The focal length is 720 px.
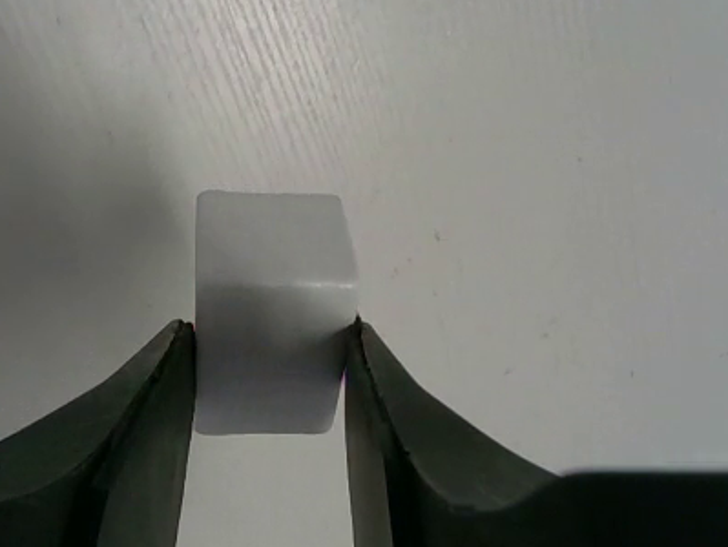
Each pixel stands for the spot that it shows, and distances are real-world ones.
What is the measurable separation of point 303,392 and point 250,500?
18.1 centimetres

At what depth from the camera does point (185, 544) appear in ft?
0.99

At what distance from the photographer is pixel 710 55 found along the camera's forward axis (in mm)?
305

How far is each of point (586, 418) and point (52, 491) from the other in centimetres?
32.7

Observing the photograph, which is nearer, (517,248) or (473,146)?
(473,146)

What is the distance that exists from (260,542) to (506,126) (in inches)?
8.13

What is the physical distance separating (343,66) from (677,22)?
0.14 metres

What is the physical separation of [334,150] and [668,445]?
245mm

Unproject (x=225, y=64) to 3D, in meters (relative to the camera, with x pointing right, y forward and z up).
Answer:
(-0.047, 0.239, 0.071)

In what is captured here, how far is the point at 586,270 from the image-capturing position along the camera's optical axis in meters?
0.32

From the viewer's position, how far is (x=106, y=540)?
0.08 m

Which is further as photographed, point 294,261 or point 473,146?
point 473,146

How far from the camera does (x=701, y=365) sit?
0.37 meters

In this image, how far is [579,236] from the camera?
1.034 ft

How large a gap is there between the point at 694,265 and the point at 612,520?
341 mm

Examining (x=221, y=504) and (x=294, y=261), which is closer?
(x=294, y=261)

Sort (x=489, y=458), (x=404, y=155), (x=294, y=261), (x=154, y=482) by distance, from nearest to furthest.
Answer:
1. (x=489, y=458)
2. (x=154, y=482)
3. (x=294, y=261)
4. (x=404, y=155)

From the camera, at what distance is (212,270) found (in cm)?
12.5

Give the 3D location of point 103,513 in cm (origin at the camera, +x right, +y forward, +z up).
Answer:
(-2.8, 7.6, -2.6)

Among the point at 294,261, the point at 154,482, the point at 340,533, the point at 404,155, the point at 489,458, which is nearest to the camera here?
the point at 489,458

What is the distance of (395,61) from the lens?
260mm

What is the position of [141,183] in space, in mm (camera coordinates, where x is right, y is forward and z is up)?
(-78, 244, 32)

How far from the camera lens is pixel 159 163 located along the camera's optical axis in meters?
0.24
